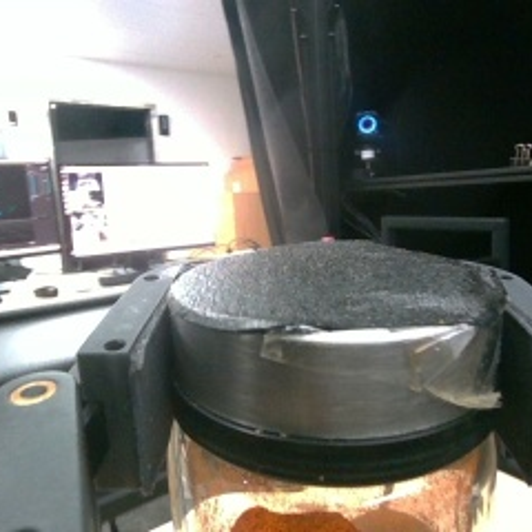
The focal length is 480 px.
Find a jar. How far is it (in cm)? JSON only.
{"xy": [338, 335], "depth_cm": 6.6}
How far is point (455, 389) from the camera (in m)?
0.07
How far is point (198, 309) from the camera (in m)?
0.08
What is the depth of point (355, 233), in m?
1.71
